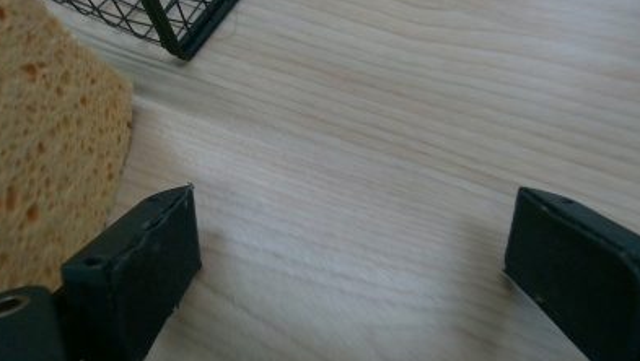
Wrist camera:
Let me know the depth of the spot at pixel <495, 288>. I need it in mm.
Roughly 99 mm.

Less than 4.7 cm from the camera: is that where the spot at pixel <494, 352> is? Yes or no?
No.

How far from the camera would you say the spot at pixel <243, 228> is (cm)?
Roughly 10.6 cm.

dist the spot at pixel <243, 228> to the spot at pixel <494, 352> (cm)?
Roughly 7.6 cm.

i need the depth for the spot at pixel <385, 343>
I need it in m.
Roughly 0.093 m.

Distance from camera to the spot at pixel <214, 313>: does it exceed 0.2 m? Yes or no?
No.

